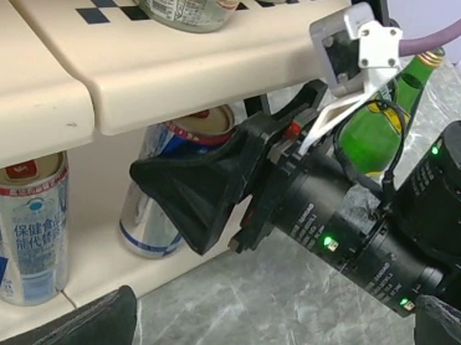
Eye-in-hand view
If the hand sits mid-frame, which side of it, right or left, has more room to spare because of the blue-silver can at <149, 233>? Answer in JSON.
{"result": "right"}
If the top tier at <149, 72> were nudged toward the picture's centre line, which way would it travel, left or right? Answer in JSON.
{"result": "right"}
If the gripper moved a little to the right in this view, would it get closer to the top tier at <149, 72>? Answer in JSON.
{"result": "no"}
If the camera fired its flash, would the top tier at <149, 72> catch more of that light than the blue-silver can at <149, 233>? Answer in JSON.
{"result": "yes"}
After a vertical flip (top swapped with bottom), which half of the image would the blue-silver can at <149, 233> be in, right or left? Answer in JSON.
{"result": "left"}
